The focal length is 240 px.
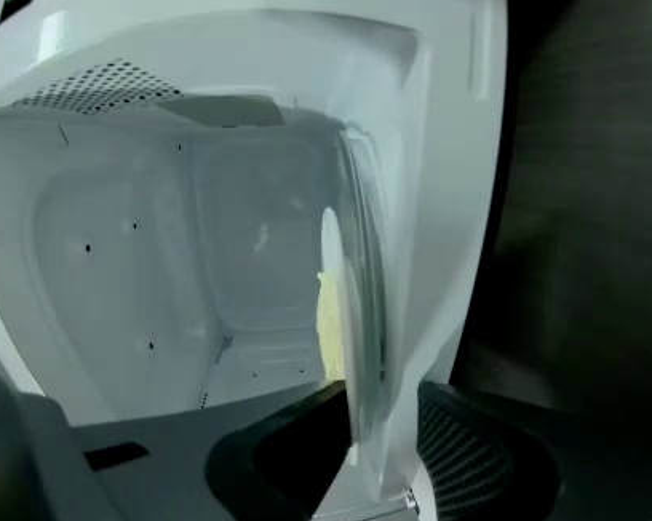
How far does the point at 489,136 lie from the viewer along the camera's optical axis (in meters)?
0.065

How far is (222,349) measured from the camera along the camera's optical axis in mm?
338

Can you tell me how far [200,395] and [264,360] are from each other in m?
0.095

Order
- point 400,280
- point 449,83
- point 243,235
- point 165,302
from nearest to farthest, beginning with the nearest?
1. point 449,83
2. point 400,280
3. point 165,302
4. point 243,235

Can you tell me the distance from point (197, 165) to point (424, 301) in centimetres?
29.2

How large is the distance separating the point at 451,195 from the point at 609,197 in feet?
0.179

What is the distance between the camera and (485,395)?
0.066 metres

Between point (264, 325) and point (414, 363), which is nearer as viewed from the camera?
point (414, 363)

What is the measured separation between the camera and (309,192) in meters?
0.283

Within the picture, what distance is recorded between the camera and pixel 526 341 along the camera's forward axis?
0.265 ft

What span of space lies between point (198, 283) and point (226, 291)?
0.041 m

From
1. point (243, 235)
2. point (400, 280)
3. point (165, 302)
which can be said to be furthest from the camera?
point (243, 235)

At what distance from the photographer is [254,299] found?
0.350 m

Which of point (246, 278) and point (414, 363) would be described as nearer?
point (414, 363)

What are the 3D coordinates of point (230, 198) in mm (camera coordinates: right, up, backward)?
(-115, 72, -288)

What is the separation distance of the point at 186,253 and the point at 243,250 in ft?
0.229

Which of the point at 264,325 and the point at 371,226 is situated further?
the point at 264,325

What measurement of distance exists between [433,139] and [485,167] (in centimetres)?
2.1

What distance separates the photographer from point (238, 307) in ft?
1.159

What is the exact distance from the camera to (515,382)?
0.088 m

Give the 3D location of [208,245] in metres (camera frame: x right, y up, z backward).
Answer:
(-0.152, 0.020, -0.311)

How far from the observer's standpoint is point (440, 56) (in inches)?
2.25

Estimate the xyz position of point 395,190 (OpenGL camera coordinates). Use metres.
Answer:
(0.026, 0.027, -0.088)
